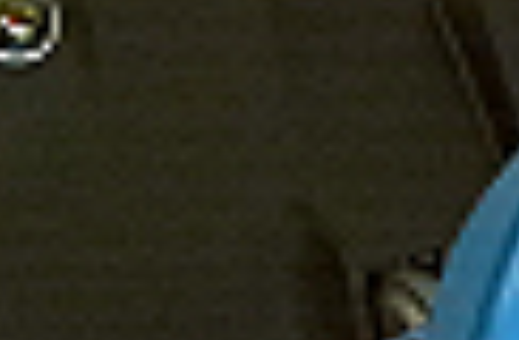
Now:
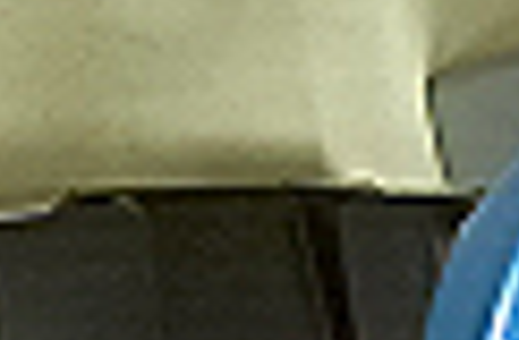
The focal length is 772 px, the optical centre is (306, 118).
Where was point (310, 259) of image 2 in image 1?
[449, 35]
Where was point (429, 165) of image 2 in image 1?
out of view
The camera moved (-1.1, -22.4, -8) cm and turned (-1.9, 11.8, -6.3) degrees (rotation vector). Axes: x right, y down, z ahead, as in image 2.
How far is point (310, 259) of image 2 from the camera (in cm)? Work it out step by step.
Match in image 1: (449, 35)
Lens distortion: small
Without the rotation = (449, 35) rotated by (1.9, -11.8, 6.3) degrees = (298, 18)
Disparity in y = 18 - 259 = -241 px
Pixels from centre = 18 - 118 = -100 px
Depth = (focal length · move down - pixels from centre · move ahead) / disparity = (772 · (-22.4) - (-100) · (-8)) / (-241) = (-17292.8 - 800) / (-241) = -18092.8 / (-241) = 75.1 cm
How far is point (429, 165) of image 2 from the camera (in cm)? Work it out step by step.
Match in image 1: out of view, so can't triangulate
Depth by eye ≈ 123.3 cm
